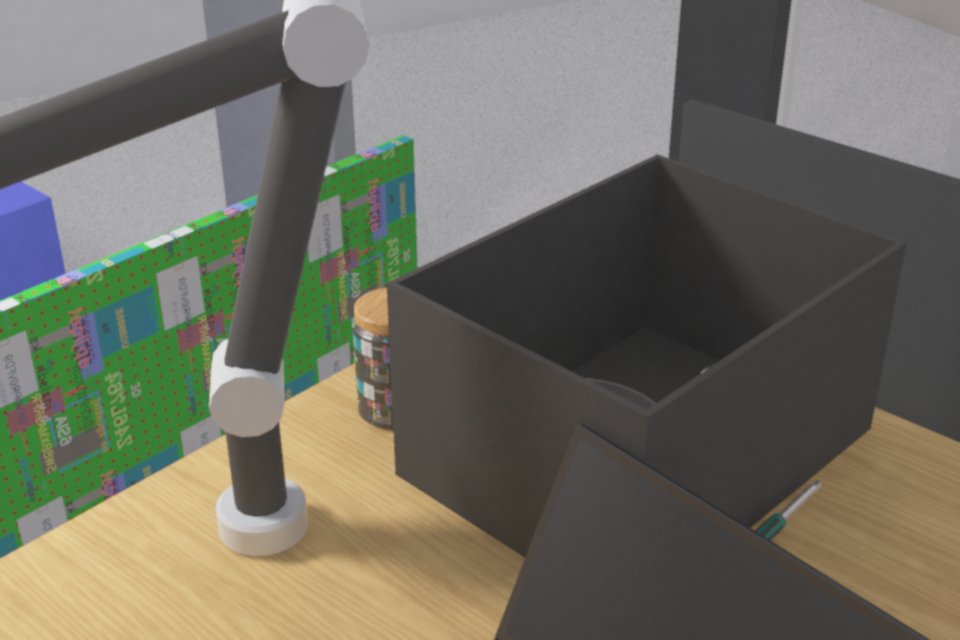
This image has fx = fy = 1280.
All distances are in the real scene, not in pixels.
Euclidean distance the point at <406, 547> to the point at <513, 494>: 0.12 m
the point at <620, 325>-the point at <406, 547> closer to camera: the point at <406, 547>
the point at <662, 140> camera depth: 4.05 m
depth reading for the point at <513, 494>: 1.15 m
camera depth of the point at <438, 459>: 1.21 m
